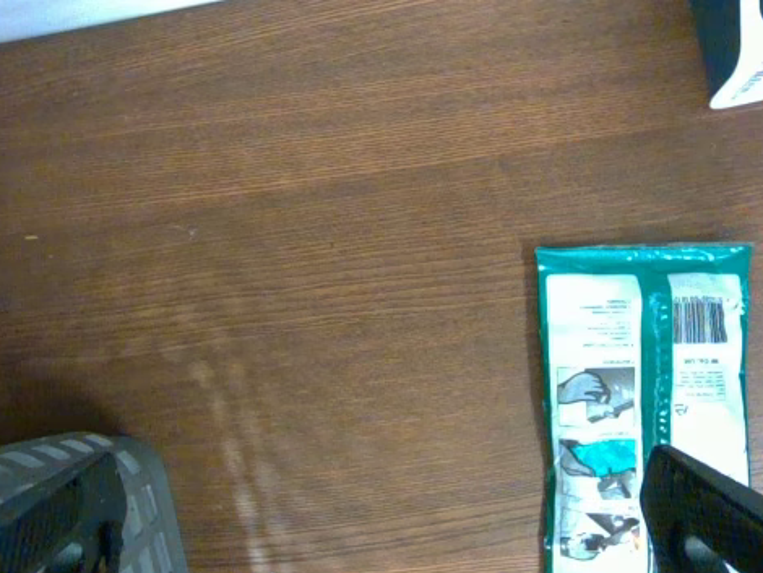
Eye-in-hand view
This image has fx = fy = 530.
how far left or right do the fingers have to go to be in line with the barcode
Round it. 21 cm right
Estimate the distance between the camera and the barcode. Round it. 35 cm
